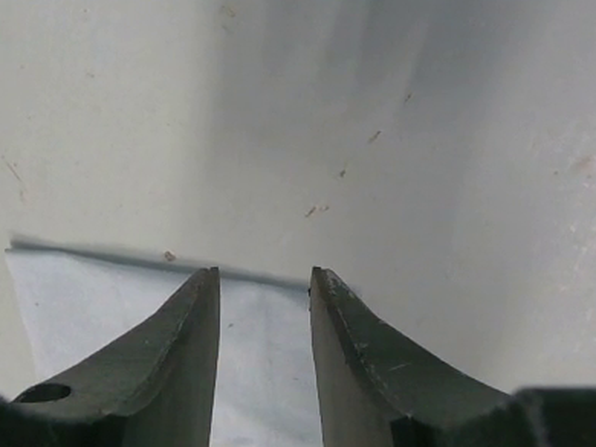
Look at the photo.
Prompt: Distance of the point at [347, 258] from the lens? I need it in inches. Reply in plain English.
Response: Along the camera's viewing axis, the point at [347, 258] is 7.4 inches out.

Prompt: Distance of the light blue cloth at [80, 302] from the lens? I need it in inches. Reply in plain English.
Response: Along the camera's viewing axis, the light blue cloth at [80, 302] is 9.1 inches out.

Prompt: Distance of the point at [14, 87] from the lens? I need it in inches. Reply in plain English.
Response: Along the camera's viewing axis, the point at [14, 87] is 8.2 inches out.

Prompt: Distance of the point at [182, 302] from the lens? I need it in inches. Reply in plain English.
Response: Along the camera's viewing axis, the point at [182, 302] is 4.5 inches out.

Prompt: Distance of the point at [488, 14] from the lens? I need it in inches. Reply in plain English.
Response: Along the camera's viewing axis, the point at [488, 14] is 6.0 inches out.

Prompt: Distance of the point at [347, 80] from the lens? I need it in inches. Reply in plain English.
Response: Along the camera's viewing axis, the point at [347, 80] is 6.7 inches out.

